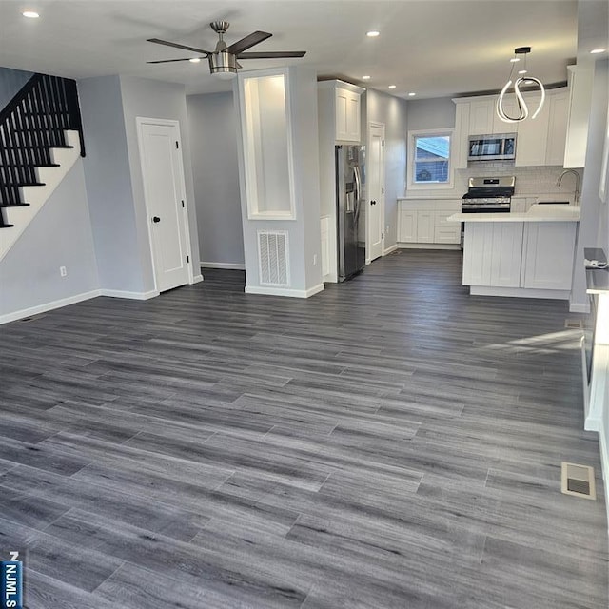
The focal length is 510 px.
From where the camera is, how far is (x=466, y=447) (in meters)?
2.79

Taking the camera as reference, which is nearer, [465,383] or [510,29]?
[465,383]

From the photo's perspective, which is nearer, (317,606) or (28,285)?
(317,606)

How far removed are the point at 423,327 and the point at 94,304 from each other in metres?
4.04

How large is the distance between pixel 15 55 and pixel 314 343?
3.88 metres

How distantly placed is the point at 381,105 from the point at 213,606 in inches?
309

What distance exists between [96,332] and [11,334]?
876 mm

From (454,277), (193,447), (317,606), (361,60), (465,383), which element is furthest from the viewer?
(454,277)

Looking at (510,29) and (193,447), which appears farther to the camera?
(510,29)

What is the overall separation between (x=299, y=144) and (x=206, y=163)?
8.90 ft

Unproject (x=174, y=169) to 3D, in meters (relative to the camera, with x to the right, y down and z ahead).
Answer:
(-1.73, -1.80, 6.75)

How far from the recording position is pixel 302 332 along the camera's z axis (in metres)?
4.89

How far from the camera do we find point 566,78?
24.4 ft

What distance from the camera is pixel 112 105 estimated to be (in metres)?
5.97

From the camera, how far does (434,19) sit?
402 cm

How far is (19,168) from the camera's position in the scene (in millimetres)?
5773

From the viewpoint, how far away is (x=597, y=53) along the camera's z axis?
4.48 metres

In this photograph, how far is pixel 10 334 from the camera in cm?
518

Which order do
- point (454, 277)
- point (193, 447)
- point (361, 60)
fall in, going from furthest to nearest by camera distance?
point (454, 277) > point (361, 60) > point (193, 447)

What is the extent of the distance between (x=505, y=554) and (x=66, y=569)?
5.77 feet

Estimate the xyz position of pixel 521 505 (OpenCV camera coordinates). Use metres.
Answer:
(0.99, 0.91, 2.30)

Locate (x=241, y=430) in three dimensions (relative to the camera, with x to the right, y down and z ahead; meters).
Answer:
(-0.38, 0.77, 3.07)

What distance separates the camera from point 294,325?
201 inches
